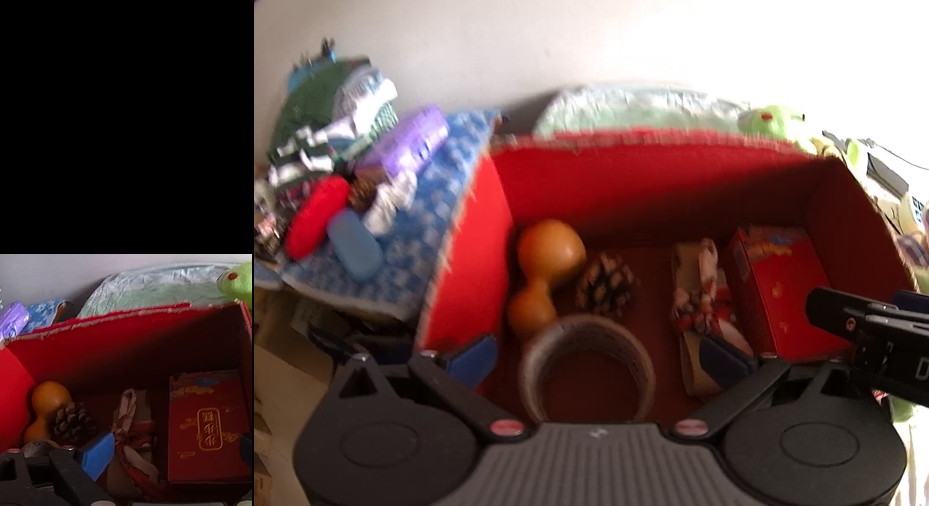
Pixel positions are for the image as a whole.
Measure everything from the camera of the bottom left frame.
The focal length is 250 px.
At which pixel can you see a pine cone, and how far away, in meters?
[74,422], 0.293 meters

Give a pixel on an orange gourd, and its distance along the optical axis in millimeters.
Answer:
(43, 410), 323 millimeters

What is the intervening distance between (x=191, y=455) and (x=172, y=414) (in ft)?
0.17

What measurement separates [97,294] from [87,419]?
0.38 meters

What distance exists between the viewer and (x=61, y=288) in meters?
0.73

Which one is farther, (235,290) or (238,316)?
(235,290)

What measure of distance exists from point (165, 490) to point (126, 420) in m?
0.08

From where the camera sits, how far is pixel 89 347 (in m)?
0.29

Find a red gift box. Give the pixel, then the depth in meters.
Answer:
(207, 428), 0.235 meters

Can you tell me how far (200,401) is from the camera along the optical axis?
0.26 m

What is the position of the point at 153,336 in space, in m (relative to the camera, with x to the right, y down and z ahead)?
(0.029, -0.047, 0.264)

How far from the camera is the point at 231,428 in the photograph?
0.741 ft

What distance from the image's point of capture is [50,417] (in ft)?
1.06

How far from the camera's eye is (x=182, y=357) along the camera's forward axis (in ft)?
0.92

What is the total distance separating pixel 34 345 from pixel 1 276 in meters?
0.65

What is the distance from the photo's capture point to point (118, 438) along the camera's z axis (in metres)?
0.25

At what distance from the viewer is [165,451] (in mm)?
254

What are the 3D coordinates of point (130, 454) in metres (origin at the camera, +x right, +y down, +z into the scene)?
(0.003, 0.074, 0.239)

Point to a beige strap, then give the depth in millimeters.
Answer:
(128, 410), 265 millimeters

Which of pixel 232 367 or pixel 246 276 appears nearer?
pixel 232 367

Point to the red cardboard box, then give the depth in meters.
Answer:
[0, 397], 0.293 meters

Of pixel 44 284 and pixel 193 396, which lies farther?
pixel 44 284
